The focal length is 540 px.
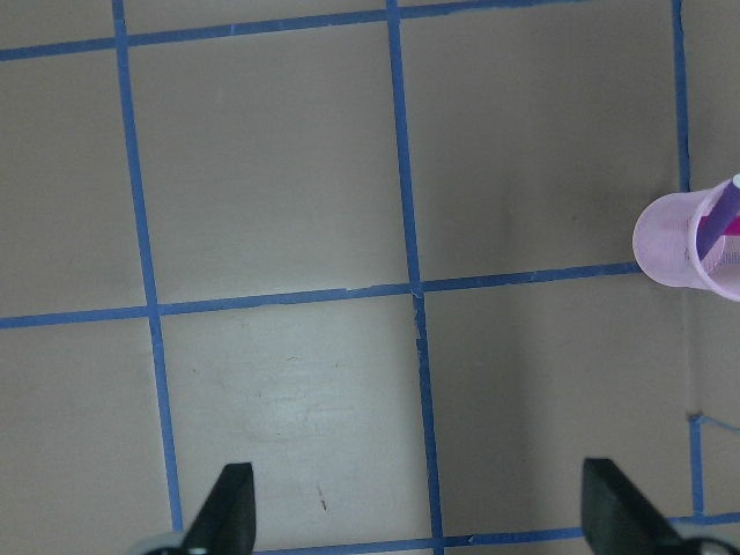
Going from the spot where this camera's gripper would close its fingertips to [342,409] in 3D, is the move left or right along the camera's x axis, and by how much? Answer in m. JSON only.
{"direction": "left", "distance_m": 0.040}

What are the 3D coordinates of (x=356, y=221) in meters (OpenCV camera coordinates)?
(-0.015, -0.052, 0.480)

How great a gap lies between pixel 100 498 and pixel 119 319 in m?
0.17

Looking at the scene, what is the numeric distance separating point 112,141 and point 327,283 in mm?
230

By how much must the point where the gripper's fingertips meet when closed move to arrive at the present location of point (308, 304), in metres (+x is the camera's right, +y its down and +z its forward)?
(-0.071, -0.035, 0.326)

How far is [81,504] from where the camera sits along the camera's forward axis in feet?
1.65

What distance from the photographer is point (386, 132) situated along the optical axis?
47.4cm

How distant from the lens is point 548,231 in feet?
1.57

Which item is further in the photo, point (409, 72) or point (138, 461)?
point (138, 461)

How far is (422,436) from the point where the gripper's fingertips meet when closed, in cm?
34.5

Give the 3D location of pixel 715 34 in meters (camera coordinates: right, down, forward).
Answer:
(0.297, -0.213, 0.463)

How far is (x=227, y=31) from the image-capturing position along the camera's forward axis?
0.47 metres

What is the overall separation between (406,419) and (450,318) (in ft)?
0.33

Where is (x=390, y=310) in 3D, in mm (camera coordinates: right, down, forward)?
(15, 28, 485)

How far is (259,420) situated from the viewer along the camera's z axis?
49.5cm

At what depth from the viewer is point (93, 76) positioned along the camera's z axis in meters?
0.47

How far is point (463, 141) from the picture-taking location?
0.47 m

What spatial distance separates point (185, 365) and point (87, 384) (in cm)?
9.4

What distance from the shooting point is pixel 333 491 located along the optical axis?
1.635ft

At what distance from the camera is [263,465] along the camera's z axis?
498 mm

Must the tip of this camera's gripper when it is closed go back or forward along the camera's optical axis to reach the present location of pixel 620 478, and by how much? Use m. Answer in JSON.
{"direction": "back", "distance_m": 0.029}

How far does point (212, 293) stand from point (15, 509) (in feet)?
0.93

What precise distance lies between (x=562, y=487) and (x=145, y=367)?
1.311 feet
